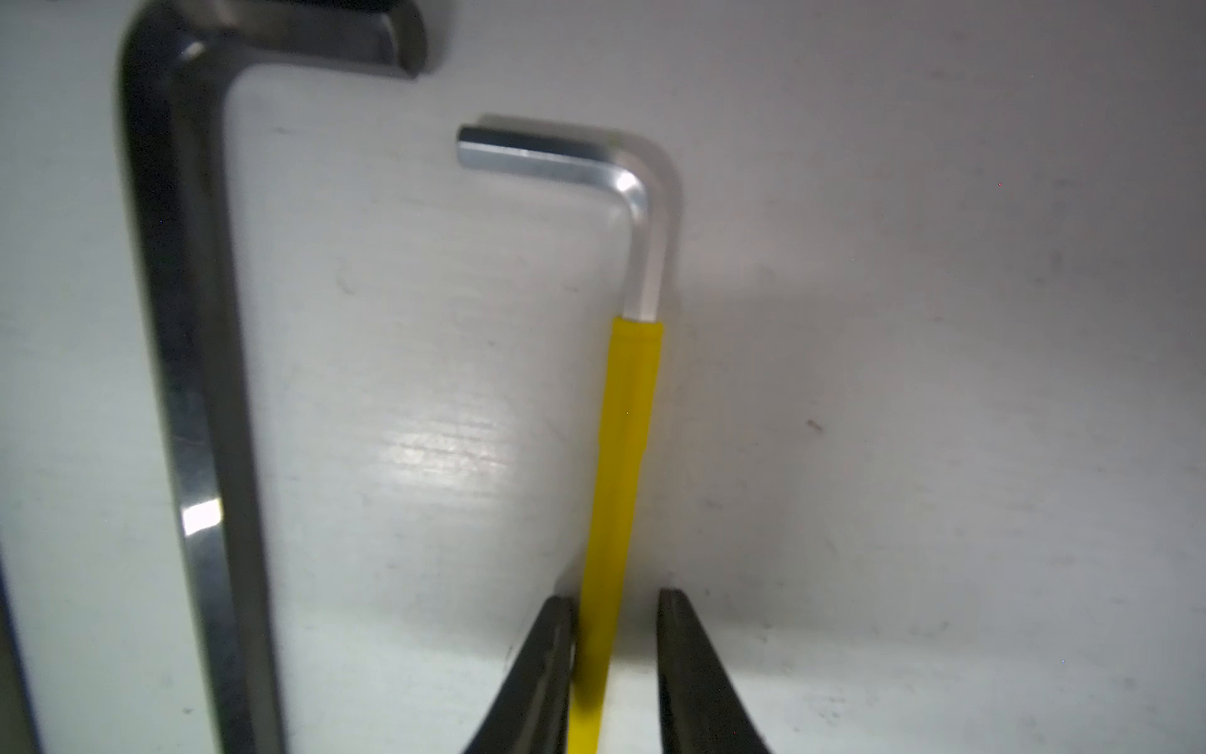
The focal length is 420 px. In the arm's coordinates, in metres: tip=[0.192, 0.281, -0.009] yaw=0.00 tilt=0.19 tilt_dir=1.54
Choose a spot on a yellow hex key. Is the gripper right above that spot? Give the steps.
Yellow hex key: at (624, 458)
Where the gripper would land: (606, 616)
Error right in the picture: about 0.003 m
Error up in the picture: about 0.042 m
Picture right, in the arm's axes = (cos(yaw), sin(yaw)) = (cos(0.00), sin(0.00)) = (1.000, 0.000)
Picture up, in the arm's axes = (-sin(yaw), cos(yaw)) = (0.000, 1.000)
Move = error right * picture right + error up * picture up = 0.003 * (1.000, 0.000) + 0.042 * (0.000, 1.000) = (0.003, 0.042) m
Target = tip + move = (0.192, 0.281) + (0.003, 0.042) = (0.195, 0.323) m
Length of the move = sqrt(0.003^2 + 0.042^2) = 0.042 m
Lined up (within 0.02 m)? 0.042 >= 0.02, so no
